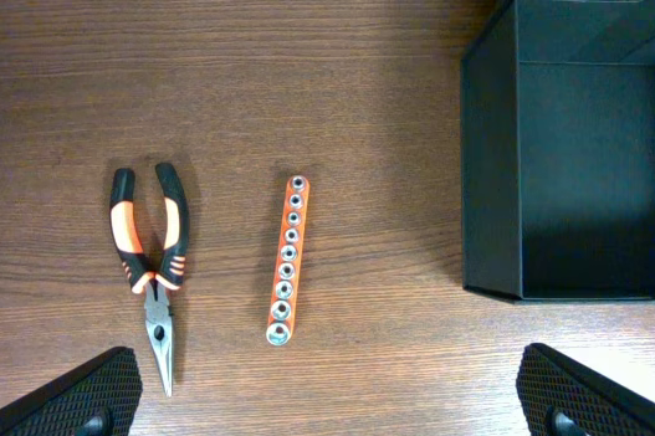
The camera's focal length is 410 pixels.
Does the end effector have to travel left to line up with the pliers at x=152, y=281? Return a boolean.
True

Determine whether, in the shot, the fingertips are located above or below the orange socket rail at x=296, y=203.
In the shot, the fingertips are below the orange socket rail at x=296, y=203.

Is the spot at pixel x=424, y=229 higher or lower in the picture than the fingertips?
The spot at pixel x=424, y=229 is higher in the picture.

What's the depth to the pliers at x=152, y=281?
28.5 cm.

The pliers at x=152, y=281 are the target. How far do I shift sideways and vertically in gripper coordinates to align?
The alignment correction needed for the pliers at x=152, y=281 in the tool frame is 12.7 cm to the left and 9.0 cm down.

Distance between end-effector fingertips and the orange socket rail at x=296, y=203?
Around 20.6 cm, I'd say.

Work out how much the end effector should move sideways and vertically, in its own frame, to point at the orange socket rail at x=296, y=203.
Go 2.5 cm to the left and 4.3 cm down.

